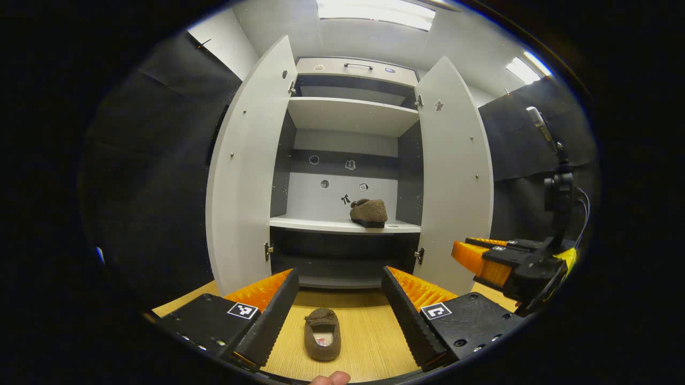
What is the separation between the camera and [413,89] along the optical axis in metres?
0.545

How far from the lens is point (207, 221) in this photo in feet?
0.669

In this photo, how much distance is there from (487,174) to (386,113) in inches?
18.80

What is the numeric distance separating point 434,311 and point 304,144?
33.83 inches

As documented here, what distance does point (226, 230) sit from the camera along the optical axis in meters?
0.245

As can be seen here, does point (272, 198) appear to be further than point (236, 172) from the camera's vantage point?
Yes

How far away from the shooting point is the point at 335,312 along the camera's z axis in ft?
1.402

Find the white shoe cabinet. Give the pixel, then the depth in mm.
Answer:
(342, 115), 640 mm

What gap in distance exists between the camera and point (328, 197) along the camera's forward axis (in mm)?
801

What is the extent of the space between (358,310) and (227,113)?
689 millimetres

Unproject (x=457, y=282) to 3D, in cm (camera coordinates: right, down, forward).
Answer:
(26.6, 23.0, 27.4)

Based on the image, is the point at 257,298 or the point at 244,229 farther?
the point at 244,229

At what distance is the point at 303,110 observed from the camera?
61.6 centimetres

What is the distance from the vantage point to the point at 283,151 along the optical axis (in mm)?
637

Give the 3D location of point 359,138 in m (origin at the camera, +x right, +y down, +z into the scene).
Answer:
(0.089, -0.315, 0.800)

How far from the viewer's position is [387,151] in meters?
0.797

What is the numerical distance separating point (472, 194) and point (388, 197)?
0.515 m

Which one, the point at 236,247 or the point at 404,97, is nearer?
the point at 236,247
